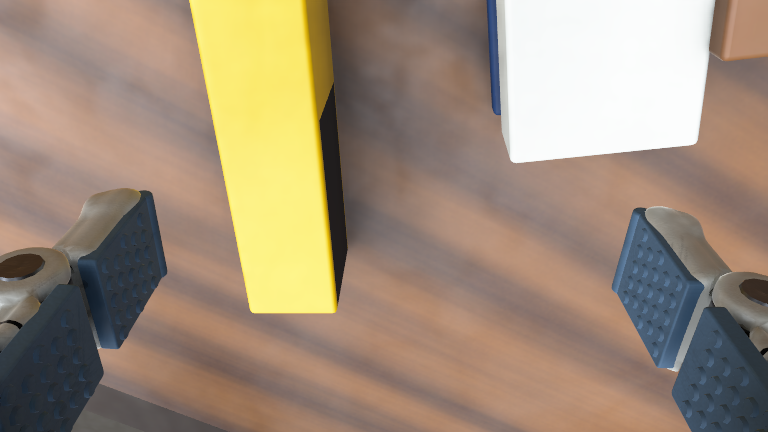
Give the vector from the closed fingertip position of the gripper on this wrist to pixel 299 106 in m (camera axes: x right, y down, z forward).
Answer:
(-0.028, -0.039, 0.047)

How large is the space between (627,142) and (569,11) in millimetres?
48

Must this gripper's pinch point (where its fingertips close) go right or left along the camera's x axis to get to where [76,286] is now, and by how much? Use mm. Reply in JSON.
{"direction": "left", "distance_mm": 55}

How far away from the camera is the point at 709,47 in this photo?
0.583 feet

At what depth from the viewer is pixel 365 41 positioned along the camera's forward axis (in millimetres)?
220

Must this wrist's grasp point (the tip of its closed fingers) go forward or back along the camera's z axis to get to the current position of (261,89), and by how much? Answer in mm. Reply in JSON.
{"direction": "forward", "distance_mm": 45}

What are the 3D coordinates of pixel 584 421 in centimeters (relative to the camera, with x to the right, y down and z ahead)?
(10.6, 10.9, 31.8)

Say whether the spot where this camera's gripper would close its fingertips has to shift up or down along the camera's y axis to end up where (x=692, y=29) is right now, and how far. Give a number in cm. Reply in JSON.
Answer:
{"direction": "up", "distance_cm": 5.9}

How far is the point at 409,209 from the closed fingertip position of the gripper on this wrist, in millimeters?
117

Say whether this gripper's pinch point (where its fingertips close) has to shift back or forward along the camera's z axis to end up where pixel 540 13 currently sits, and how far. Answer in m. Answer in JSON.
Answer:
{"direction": "forward", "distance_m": 0.035}

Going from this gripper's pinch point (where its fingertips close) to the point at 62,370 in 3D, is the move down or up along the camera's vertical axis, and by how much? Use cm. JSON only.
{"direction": "down", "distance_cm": 2.0}

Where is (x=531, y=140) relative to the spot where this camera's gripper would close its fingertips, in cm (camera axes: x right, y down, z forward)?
(4.6, -3.0, 5.6)

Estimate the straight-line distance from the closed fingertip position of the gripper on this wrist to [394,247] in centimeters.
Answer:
12.7

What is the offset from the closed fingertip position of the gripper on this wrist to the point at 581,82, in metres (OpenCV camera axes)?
(0.059, -0.046, 0.045)

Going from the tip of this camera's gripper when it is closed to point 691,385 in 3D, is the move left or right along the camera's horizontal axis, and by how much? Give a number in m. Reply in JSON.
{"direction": "right", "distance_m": 0.053}

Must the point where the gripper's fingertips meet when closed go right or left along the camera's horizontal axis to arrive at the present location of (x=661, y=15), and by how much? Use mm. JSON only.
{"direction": "right", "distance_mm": 79}

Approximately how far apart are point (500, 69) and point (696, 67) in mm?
59

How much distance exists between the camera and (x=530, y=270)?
0.27 meters

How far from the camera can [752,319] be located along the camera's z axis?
101mm

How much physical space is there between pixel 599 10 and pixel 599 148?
4.4 centimetres
